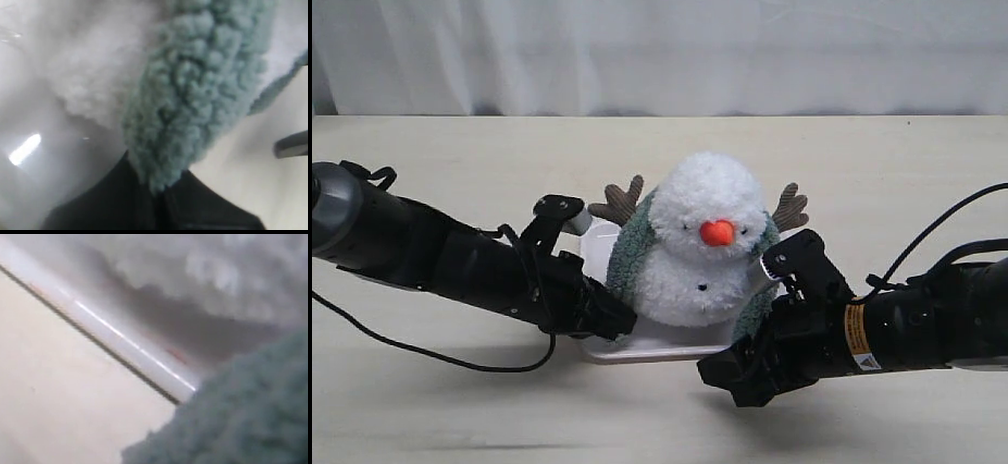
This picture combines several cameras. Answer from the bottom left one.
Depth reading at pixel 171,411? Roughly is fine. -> 15 centimetres.
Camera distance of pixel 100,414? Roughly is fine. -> 16 centimetres.
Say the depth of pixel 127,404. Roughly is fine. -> 16 centimetres.
